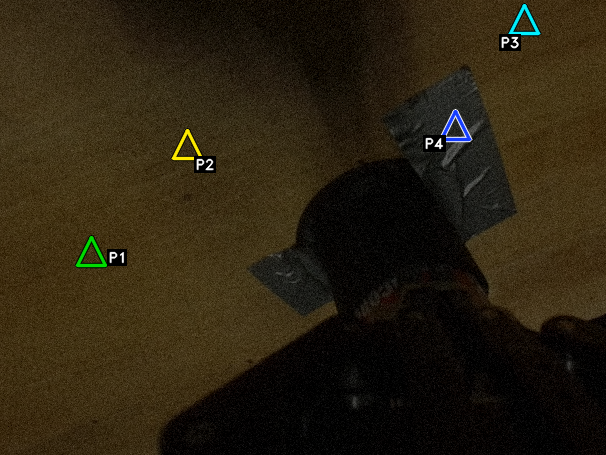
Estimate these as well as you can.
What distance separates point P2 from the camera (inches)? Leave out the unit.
8.7
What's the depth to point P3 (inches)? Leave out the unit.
8.0
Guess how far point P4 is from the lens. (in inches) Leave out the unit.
9.4
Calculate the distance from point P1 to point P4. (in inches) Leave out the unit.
8.1
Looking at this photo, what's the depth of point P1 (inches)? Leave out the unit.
10.2
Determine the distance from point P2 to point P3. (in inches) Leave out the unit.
6.5
